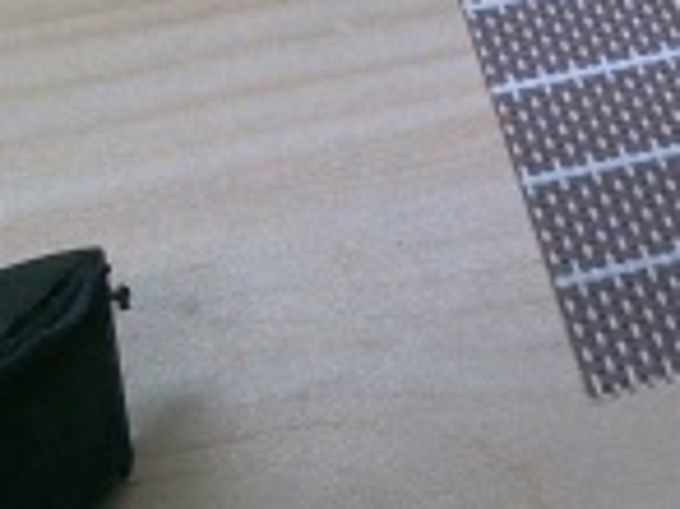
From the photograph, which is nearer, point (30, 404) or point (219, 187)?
point (30, 404)

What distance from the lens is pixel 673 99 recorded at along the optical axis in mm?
112

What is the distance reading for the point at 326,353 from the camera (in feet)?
0.343

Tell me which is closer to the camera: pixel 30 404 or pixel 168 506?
pixel 30 404

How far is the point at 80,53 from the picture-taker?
0.126m

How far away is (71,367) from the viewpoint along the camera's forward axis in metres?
0.082

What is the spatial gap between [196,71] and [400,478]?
0.180 ft

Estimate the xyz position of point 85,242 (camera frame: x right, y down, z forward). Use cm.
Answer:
(-2.7, -0.1, 11.5)

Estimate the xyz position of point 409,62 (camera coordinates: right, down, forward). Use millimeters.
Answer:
(9, -23, 120)

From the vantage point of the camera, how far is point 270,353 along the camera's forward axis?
0.106 meters

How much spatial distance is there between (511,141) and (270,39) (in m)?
0.032

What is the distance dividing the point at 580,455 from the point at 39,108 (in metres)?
0.074

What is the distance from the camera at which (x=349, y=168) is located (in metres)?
0.114

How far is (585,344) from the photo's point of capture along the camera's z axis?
10.1 cm

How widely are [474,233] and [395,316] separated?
1.3 centimetres

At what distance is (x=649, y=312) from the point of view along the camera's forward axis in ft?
0.333

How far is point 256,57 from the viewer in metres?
0.123

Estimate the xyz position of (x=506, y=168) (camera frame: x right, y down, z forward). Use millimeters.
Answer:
(19, -10, 112)

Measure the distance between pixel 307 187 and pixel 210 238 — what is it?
12 mm

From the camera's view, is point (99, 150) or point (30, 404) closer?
point (30, 404)
